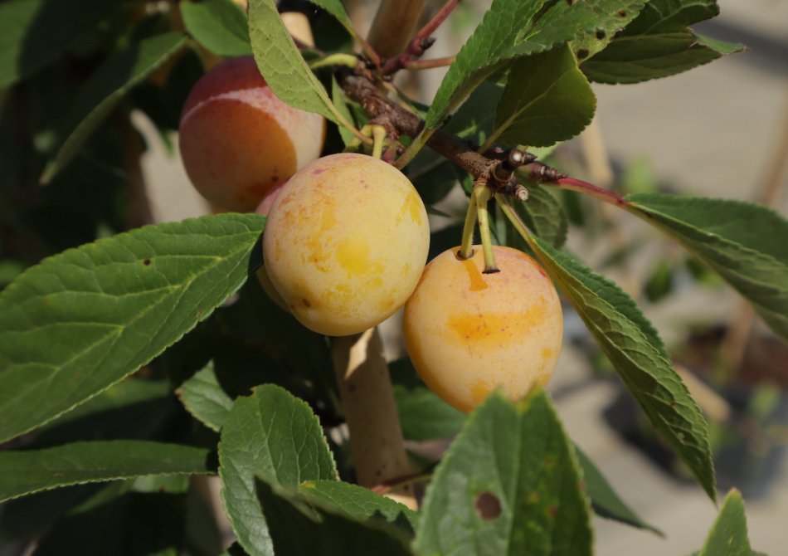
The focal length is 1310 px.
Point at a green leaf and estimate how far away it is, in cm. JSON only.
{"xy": [635, 359], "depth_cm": 27.0}
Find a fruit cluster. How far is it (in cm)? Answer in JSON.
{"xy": [366, 243], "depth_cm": 26.3}
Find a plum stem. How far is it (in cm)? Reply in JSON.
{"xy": [484, 224], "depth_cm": 27.6}
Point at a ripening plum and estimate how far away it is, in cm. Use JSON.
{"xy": [346, 243], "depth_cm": 26.3}
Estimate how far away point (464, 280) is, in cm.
27.6
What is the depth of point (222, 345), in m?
0.335
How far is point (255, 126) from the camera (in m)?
0.305
